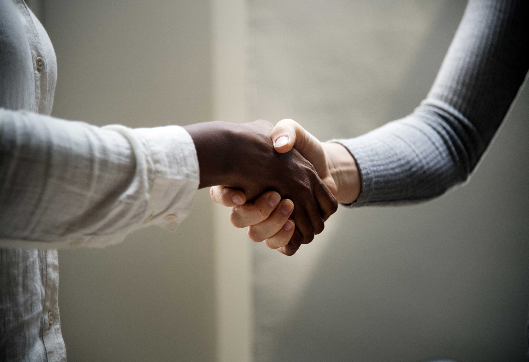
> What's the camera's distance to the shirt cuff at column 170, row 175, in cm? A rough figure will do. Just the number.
36
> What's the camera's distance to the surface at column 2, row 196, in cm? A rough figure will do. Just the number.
30
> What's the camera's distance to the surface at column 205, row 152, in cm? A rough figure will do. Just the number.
39
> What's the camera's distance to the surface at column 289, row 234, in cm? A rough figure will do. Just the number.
52
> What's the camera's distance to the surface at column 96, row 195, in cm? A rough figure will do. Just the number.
33
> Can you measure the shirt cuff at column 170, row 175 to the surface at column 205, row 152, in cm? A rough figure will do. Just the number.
5
